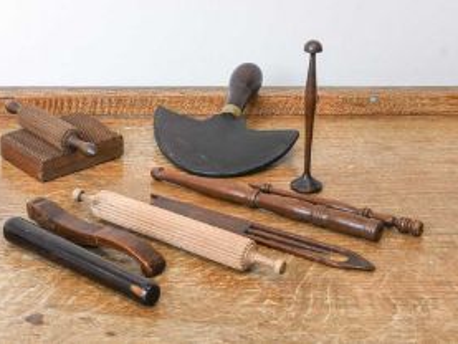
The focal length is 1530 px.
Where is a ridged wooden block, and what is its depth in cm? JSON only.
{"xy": [57, 157], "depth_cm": 213.2}
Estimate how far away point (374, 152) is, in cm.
221.6
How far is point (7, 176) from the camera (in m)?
2.155
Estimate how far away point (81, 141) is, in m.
2.142
